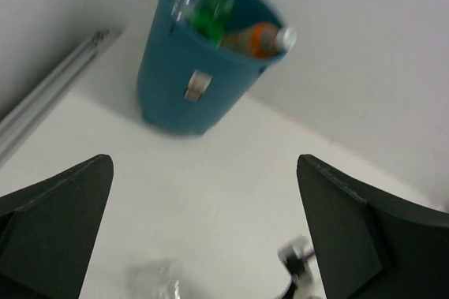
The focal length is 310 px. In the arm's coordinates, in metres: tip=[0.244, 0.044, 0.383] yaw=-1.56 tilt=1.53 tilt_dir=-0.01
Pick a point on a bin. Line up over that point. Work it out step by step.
Bin: pixel (179, 59)
Where the gripper would land: (95, 287)
Offset right in the picture ≈ 0.036 m
Offset up in the picture ≈ 0.292 m
Picture right, in the arm's axes = (cos(yaw), sin(yaw)) = (cos(-1.56), sin(-1.56)) = (0.011, -1.000)
Picture up, in the arm's axes = (-sin(yaw), cos(yaw)) = (1.000, 0.011)
Move = offset right × picture right + offset up × picture up = 0.036 × (0.011, -1.000) + 0.292 × (1.000, 0.011) = (0.292, -0.033) m
Goal = tip + move = (0.244, 0.044) + (0.292, -0.033) = (0.536, 0.011) m
Distance to move = √(0.292² + (-0.033)²) = 0.294 m
Lined up to begin with (within 0.02 m)? 0.294 ≥ 0.02, so no
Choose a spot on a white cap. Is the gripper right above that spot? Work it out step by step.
White cap: pixel (286, 37)
Where the gripper would land: (95, 287)
Offset right in the picture ≈ 0.198 m
Offset up in the picture ≈ 0.352 m
Picture right, in the arm's axes = (cos(yaw), sin(yaw)) = (cos(-1.56), sin(-1.56)) = (0.011, -1.000)
Picture up, in the arm's axes = (-sin(yaw), cos(yaw)) = (1.000, 0.011)
Move = offset right × picture right + offset up × picture up = 0.198 × (0.011, -1.000) + 0.352 × (1.000, 0.011) = (0.354, -0.194) m
Goal = tip + move = (0.244, 0.044) + (0.354, -0.194) = (0.598, -0.150) m
Distance to move = √(0.354² + (-0.194)²) = 0.404 m
Lined up (within 0.02 m)? 0.404 ≥ 0.02, so no
